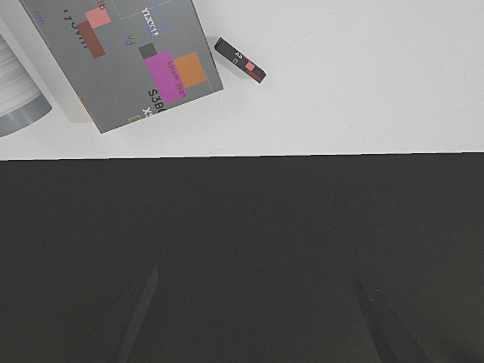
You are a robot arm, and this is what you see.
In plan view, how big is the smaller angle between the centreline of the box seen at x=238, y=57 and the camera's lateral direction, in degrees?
38 deg.

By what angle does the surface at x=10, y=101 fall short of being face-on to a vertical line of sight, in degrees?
34 deg.

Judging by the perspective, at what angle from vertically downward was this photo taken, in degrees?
33 deg.

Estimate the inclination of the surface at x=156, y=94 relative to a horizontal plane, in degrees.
0 deg.

